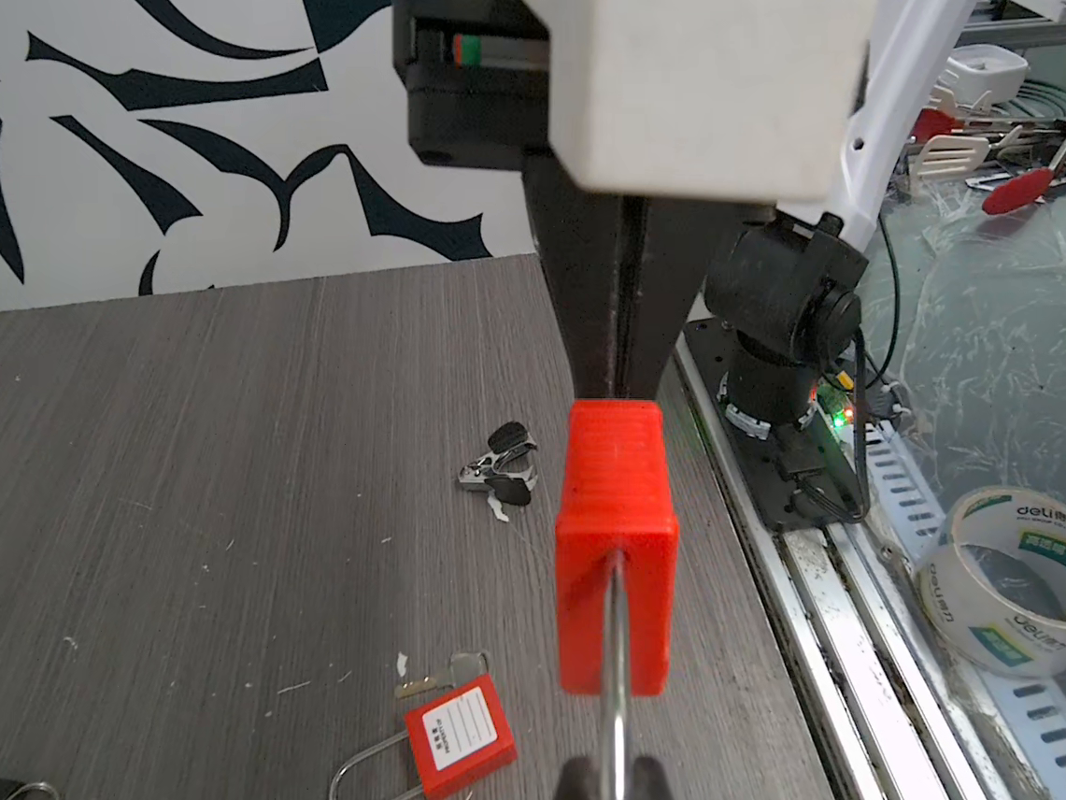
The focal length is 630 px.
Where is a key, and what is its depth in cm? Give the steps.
Position in the image: (463, 669)
Endpoints: (395, 692), (486, 659)
Size in the image = √((486 - 395)² + (692 - 659)²) = 97 px
Real size ≈ 5.0 cm
Distance = focal length · real size / size in the image = 630 · 5.0 / 97 = 32.5 cm
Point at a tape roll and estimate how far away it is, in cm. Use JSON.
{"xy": [1017, 642], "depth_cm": 31.9}
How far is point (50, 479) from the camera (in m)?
0.43
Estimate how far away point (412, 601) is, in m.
0.37
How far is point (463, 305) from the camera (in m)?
0.56
